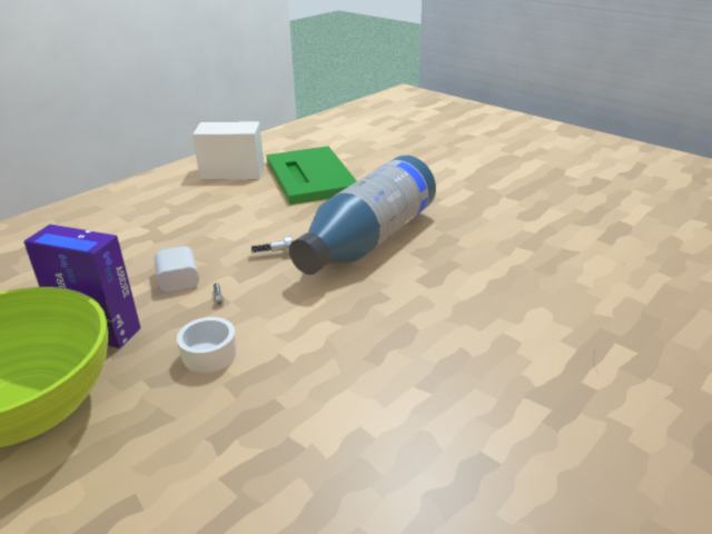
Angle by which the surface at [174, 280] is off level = 90 degrees
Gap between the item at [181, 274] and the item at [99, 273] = 0.042 m
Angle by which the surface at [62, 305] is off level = 78 degrees
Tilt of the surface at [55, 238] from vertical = 90 degrees
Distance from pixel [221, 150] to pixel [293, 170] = 0.077 m
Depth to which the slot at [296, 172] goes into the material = 0.005 m
